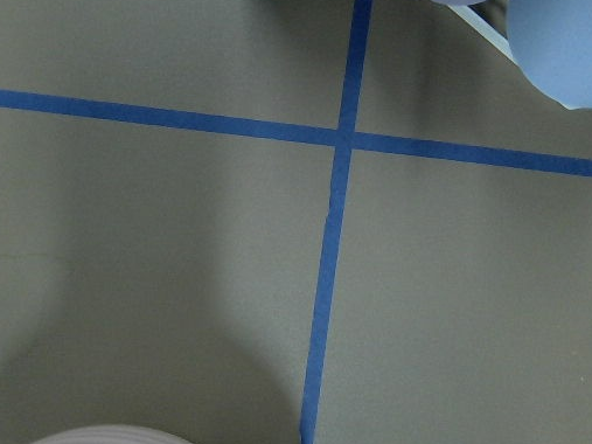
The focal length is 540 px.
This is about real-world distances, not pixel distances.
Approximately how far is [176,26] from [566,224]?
0.846ft

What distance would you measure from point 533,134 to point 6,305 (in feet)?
1.090

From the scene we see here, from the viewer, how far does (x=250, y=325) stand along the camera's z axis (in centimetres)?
33.2

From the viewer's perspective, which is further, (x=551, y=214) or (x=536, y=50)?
(x=551, y=214)

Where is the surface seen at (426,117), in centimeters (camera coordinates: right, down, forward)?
(7.7, -6.1, 31.5)

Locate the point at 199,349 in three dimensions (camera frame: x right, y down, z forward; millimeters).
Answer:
(-60, 78, 333)

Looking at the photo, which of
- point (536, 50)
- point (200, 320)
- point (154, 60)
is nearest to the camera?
point (536, 50)

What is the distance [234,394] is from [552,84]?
247 millimetres

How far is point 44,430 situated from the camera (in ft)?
1.115

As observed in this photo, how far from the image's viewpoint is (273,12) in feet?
1.007

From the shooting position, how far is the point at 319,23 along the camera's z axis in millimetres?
308

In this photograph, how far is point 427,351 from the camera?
334 millimetres

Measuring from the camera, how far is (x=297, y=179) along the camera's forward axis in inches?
12.61

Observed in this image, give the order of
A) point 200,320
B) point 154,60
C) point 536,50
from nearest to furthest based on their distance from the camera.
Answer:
point 536,50, point 154,60, point 200,320

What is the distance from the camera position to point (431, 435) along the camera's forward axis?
0.341m

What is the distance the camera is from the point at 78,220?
0.323 metres

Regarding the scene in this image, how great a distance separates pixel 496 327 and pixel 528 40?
6.88 inches

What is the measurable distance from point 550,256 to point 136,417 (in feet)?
0.892

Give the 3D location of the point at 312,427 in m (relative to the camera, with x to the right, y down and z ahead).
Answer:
(0.010, 0.127, 0.340)

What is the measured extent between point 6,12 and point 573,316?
38.2cm

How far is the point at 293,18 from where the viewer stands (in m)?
0.308

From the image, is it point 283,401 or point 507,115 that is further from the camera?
point 283,401

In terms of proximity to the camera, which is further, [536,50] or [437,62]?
[437,62]
